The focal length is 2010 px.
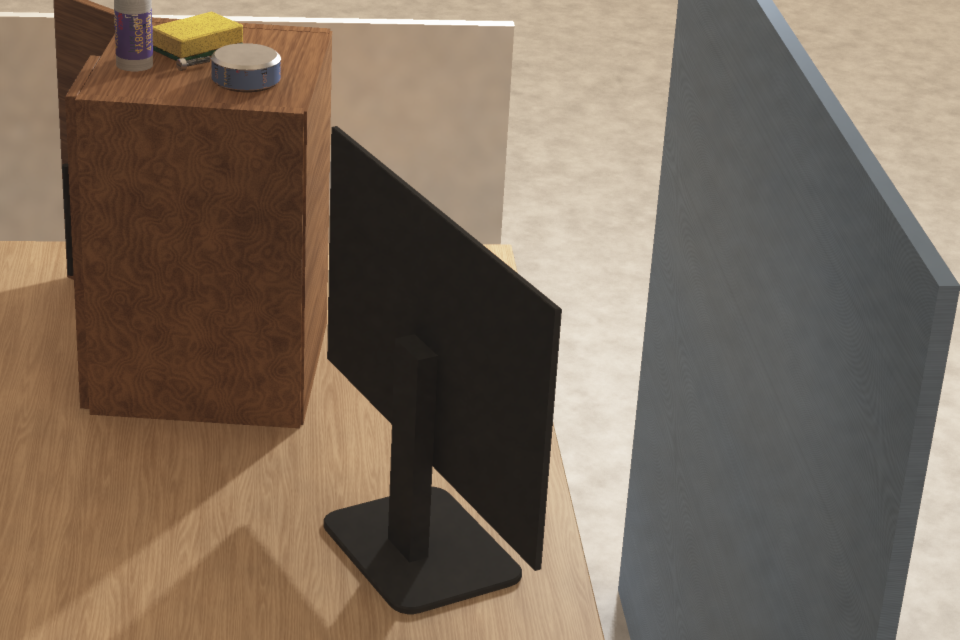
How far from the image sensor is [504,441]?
83.80 inches

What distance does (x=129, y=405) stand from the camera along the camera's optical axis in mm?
2607

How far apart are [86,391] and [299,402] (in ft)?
0.916

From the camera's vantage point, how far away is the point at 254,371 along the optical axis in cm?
257.5

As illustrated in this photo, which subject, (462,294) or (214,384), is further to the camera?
(214,384)

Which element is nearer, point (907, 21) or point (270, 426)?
point (270, 426)

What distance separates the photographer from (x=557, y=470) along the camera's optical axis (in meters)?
2.555

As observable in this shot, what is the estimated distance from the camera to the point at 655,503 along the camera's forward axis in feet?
10.308

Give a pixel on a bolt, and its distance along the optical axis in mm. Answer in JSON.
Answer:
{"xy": [185, 64], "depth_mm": 2504}

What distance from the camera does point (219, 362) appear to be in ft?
8.436

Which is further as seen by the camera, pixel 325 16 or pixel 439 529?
pixel 325 16

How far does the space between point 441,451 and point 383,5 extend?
3.999 meters

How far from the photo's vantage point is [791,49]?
7.693 feet

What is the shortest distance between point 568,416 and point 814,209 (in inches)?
70.91

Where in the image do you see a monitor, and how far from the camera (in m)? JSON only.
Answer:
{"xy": [438, 389], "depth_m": 2.245}

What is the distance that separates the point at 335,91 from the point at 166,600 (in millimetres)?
1170

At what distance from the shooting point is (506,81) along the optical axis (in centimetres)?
323.0

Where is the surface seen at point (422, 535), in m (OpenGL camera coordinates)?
(-0.067, -0.250, -2.333)

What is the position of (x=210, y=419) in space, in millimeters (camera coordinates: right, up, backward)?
(-350, -129, -2612)
